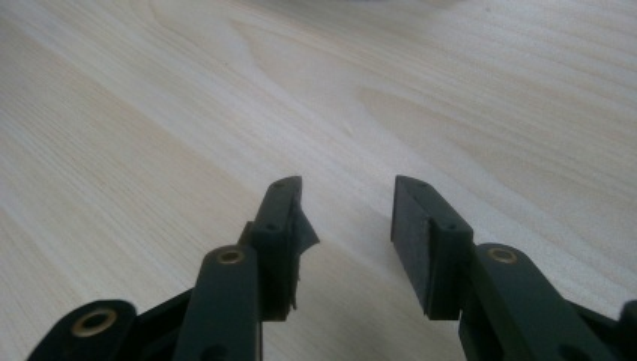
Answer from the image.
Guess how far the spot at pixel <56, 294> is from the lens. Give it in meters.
0.144
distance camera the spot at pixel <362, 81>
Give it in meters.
0.149
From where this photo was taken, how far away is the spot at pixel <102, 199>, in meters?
0.157
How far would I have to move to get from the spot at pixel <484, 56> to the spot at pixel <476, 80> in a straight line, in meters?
0.013
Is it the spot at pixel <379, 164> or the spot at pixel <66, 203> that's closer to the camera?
spot at pixel <379, 164>
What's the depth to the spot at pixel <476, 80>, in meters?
0.138
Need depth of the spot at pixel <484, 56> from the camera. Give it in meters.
0.140
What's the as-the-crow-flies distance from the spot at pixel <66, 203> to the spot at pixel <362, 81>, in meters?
0.156
